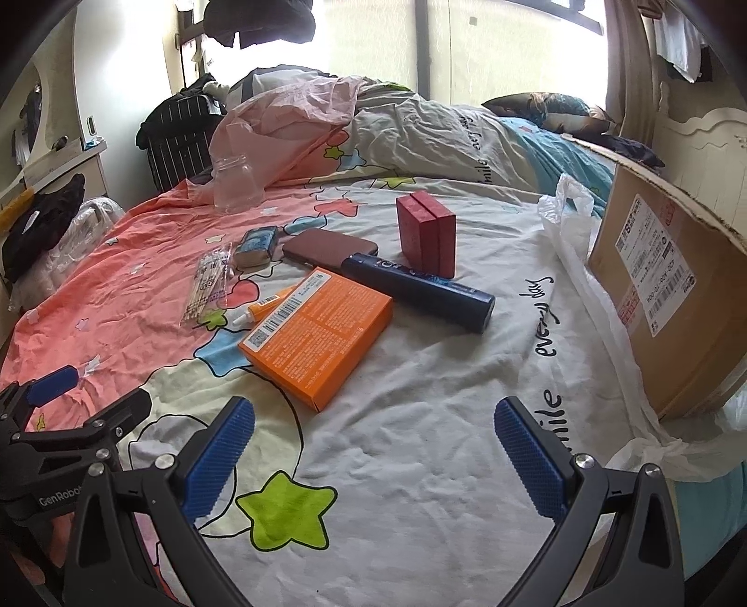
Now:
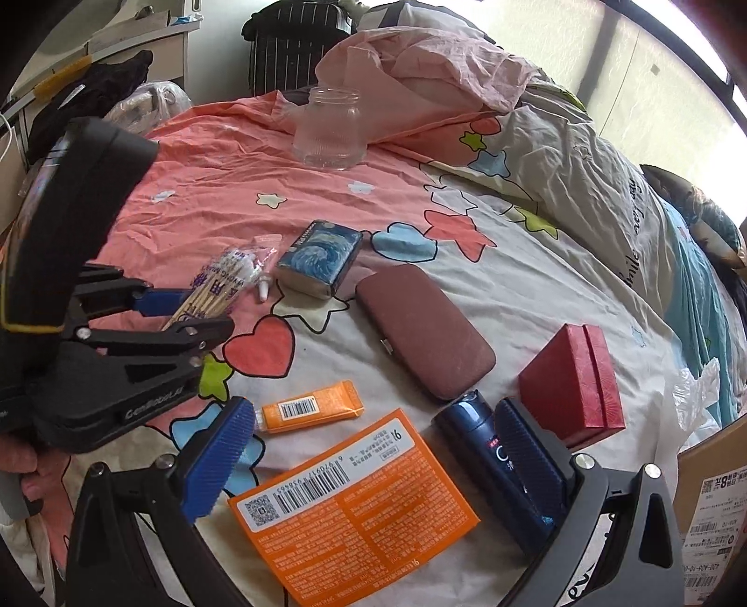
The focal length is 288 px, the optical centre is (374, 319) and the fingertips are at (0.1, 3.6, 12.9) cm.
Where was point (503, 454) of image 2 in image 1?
[387, 264]
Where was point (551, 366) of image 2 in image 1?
[405, 226]
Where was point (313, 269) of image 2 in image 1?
[255, 247]
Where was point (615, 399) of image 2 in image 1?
[448, 215]
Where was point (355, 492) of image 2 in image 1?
[307, 305]
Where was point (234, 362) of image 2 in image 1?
[225, 306]
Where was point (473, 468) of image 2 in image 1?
[375, 278]
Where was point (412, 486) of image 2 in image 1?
[338, 292]
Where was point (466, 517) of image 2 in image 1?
[380, 297]
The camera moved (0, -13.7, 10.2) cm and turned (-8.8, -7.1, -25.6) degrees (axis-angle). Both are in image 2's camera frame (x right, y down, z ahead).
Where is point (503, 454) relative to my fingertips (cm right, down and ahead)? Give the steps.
Match in image 1: (387, 264)
Lens distortion: too large to triangulate
Depth ~ 12.9 cm
Right of the camera ~ 6.8 cm
Down from the camera ~ 7.1 cm
From the fingertips = (right, down, depth) - fingertips = (6.8, 7.1, 12.9) - (0.1, 3.6, 12.9) = (6.7, 3.5, 0.0) cm
Is that point where the fingertips would close? no
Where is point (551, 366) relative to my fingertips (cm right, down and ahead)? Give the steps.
Match in image 1: (405, 226)
Lens distortion: too large to triangulate
Depth ~ 15.4 cm
Right of the camera ~ 11.1 cm
Down from the camera ~ 3.0 cm
From the fingertips = (right, down, depth) - fingertips = (11.1, 3.0, 15.4) - (0.1, 3.6, 12.9) = (11.0, -0.6, 2.5) cm
Is that point where the fingertips would close? no
